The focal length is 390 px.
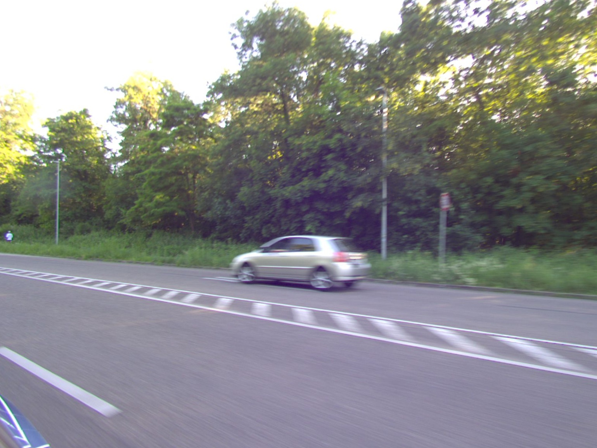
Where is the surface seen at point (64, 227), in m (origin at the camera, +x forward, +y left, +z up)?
(42.22, 24.64, -0.37)

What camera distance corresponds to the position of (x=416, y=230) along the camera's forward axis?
19.3 m

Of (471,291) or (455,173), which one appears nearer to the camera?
(471,291)

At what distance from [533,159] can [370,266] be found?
12766 millimetres

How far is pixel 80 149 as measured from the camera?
47089 millimetres

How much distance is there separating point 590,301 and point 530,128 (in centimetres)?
1031

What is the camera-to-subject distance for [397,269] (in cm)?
1006

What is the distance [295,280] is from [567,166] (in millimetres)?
13504

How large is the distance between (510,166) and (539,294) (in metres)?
8.97

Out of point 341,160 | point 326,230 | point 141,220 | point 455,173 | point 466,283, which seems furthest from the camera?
point 141,220

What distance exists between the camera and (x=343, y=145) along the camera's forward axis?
19.3 metres

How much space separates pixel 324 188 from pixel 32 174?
157 feet

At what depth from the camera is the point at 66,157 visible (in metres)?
44.9

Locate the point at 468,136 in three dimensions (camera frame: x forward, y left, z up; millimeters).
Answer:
(23136, -10396, 5220)

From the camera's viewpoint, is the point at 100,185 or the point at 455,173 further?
the point at 100,185

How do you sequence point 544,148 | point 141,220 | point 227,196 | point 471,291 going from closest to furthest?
point 471,291
point 544,148
point 227,196
point 141,220

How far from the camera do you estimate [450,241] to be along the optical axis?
60.0 ft

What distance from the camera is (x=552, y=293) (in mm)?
10295

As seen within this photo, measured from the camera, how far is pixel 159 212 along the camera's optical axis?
93.5 ft

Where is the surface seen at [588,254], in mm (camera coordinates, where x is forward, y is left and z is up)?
(14560, -11314, -1141)

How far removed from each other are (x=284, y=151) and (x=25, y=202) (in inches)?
1534

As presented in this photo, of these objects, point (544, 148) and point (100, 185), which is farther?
point (100, 185)

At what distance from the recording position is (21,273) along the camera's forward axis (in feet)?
46.1
